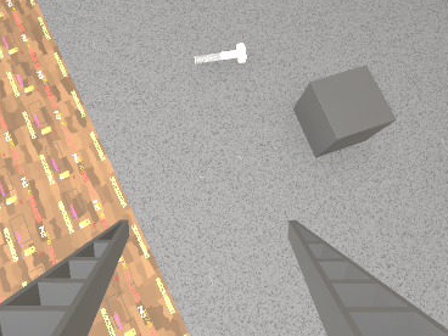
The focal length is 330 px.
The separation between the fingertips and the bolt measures 0.215 m.
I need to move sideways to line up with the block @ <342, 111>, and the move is 0.109 m right.
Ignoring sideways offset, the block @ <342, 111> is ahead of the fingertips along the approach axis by 0.124 m.
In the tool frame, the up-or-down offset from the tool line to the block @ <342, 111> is 0.038 m up.
